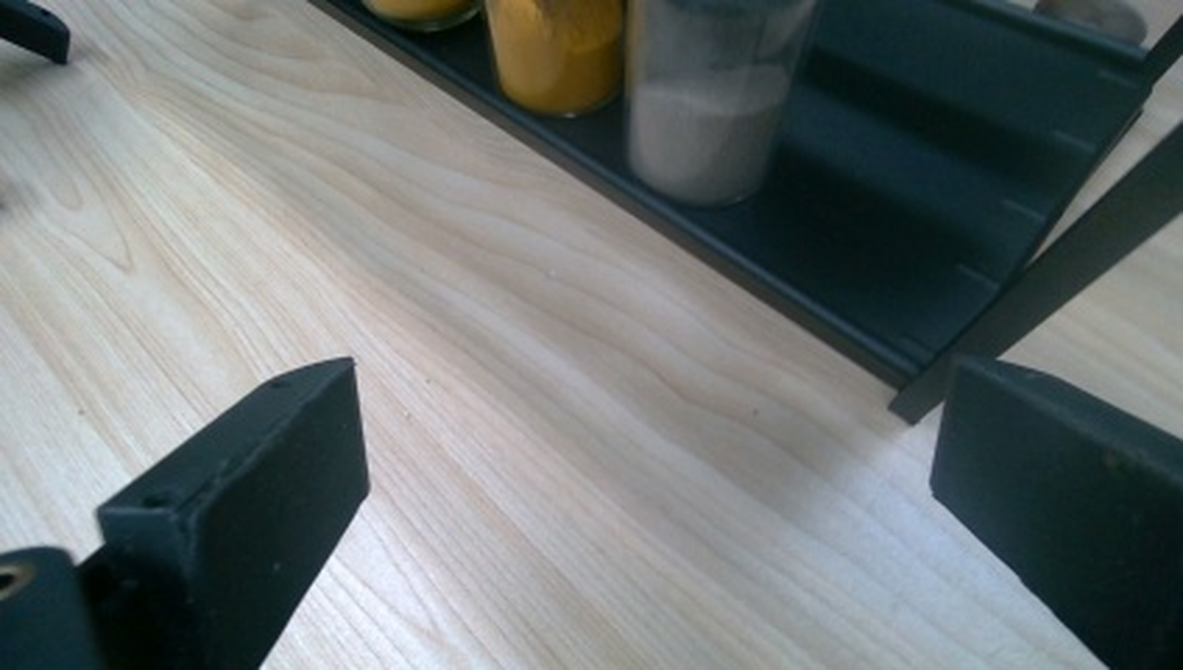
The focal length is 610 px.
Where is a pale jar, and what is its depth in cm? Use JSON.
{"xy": [707, 96], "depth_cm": 19.9}
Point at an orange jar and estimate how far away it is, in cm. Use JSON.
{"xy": [559, 48], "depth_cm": 24.0}
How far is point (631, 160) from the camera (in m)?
0.245
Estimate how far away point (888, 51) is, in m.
0.290
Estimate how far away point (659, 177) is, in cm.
23.6
